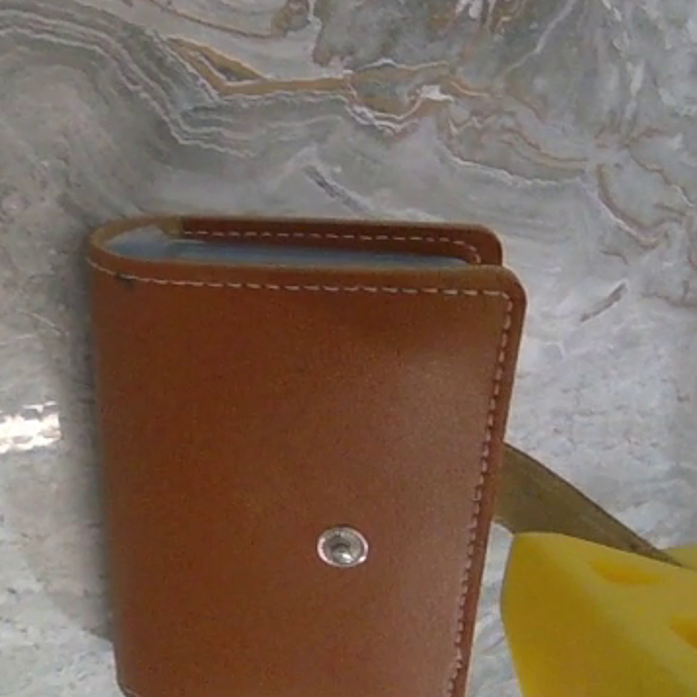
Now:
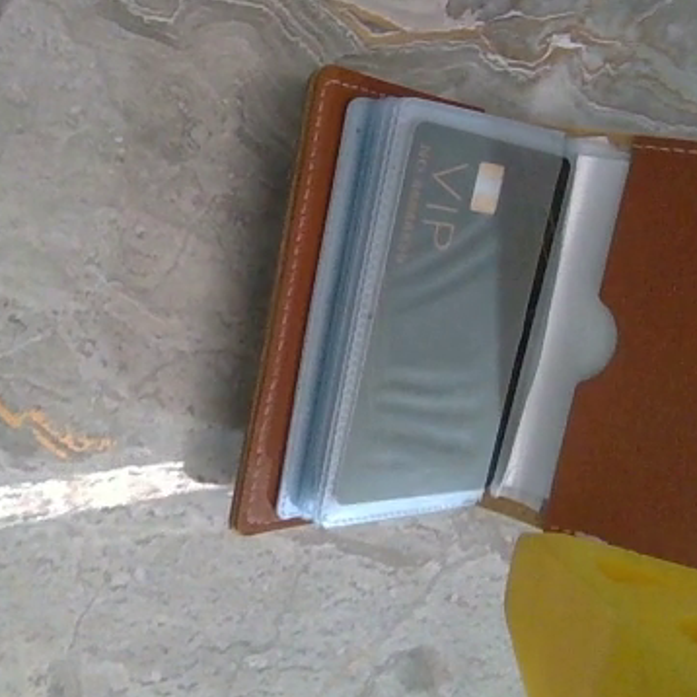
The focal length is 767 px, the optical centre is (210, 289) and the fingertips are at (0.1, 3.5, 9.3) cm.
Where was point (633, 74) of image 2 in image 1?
[498, 128]
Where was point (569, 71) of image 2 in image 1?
[436, 124]
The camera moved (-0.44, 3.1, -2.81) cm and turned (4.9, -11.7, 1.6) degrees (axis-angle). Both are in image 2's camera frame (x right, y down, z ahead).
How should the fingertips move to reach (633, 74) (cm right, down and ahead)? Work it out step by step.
Same point in image 1: (498, 128)
Lens distortion: small
With the camera's turn undone = (498, 128) rotated by (-4.9, 11.7, -1.6) degrees = (684, 171)
Parallax in y = 171 - 74 = 97 px
Pixels from centre = 171 - 289 = -118 px
Depth = (focal length · move down - pixels from centre · move ahead) / parallax = (767 · 3.1 - (-118) · (-2.81)) / 97 = (2377.7 - 331.58) / 97 = 2046.12 / 97 = 21.1 cm
Right of the camera ≈ 11.8 cm
Down from the camera ≈ -6.0 cm
Offset = (right, down, depth) - fingertips = (11.8, -6.0, 21.1) - (0.1, 3.5, 9.3) = (11.7, -9.5, 11.8) cm
Is that point where the fingertips would close? no
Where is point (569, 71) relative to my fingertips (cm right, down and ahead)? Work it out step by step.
Same point in image 1: (436, 124)
Lens distortion: small
With the camera's turn undone = (436, 124) rotated by (-4.9, 11.7, -1.6) degrees = (610, 172)
Parallax in y = 172 - 71 = 101 px
Pixels from centre = 172 - 289 = -117 px
Depth = (focal length · move down - pixels from centre · move ahead) / parallax = (767 · 3.1 - (-117) · (-2.81)) / 101 = (2377.7 - 328.77) / 101 = 2048.93 / 101 = 20.3 cm
Right of the camera = (x - centre x) · depth / focal length = (569 - 210) · 20.3 / 767 = 9.5 cm
Down from the camera = (y - centre y) · depth / focal length = (71 - 289) · 20.3 / 767 = -5.8 cm
Offset = (right, down, depth) - fingertips = (9.5, -5.8, 20.3) - (0.1, 3.5, 9.3) = (9.4, -9.3, 11.0) cm
Is that point where the fingertips would close? no
